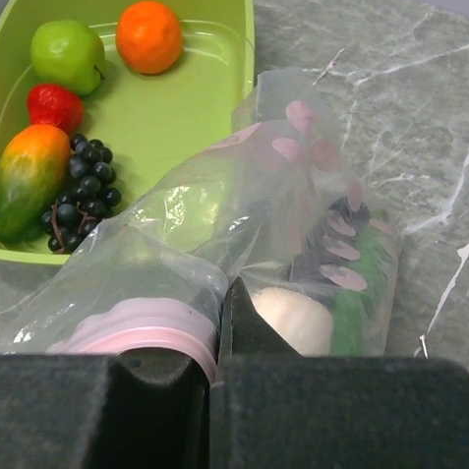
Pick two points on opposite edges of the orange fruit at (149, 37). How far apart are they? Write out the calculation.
Actual span: about 7.6 cm
Endpoints: (115, 37), (182, 37)
Span in pixels = 182 - 115 = 67 px
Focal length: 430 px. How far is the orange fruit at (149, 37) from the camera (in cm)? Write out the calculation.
Depth = focal length * actual span / span in pixels = 430 * 7.6 / 67 = 48.8 cm
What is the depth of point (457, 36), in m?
0.498
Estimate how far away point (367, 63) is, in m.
0.493
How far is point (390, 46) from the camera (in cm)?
50.1
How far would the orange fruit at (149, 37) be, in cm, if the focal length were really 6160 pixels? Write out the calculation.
Depth = focal length * actual span / span in pixels = 6160 * 7.6 / 67 = 698.7 cm
